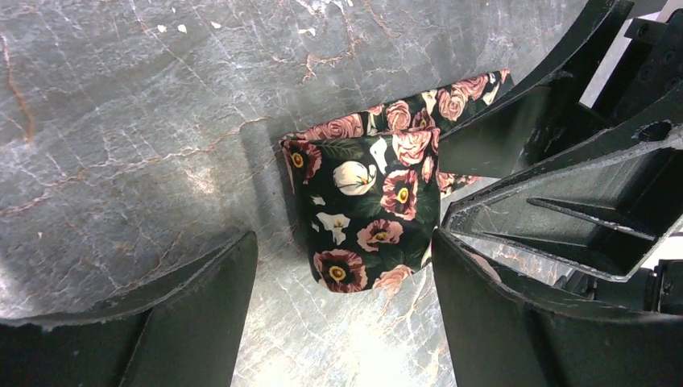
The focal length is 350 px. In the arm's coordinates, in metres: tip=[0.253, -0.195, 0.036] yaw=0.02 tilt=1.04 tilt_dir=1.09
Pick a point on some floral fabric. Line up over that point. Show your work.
Floral fabric: at (370, 185)
Going straight down, the gripper lands at: (342, 238)
Offset right in the picture ≈ -0.001 m
Offset up in the picture ≈ 0.022 m
Picture right, in the arm's axes = (cos(yaw), sin(yaw)) = (cos(0.02), sin(0.02)) = (1.000, 0.020)
Picture up, in the arm's axes = (-sin(yaw), cos(yaw)) = (-0.020, 1.000)
Move = offset right × picture right + offset up × picture up = -0.001 × (1.000, 0.020) + 0.022 × (-0.020, 1.000) = (-0.001, 0.022) m
Goal = tip + move = (0.253, -0.195) + (-0.001, 0.022) = (0.252, -0.173) m
Length of the move = √((-0.001)² + 0.022²) = 0.022 m
Lined up before the move (within 0.02 m)? 0.022 ≥ 0.02, so no
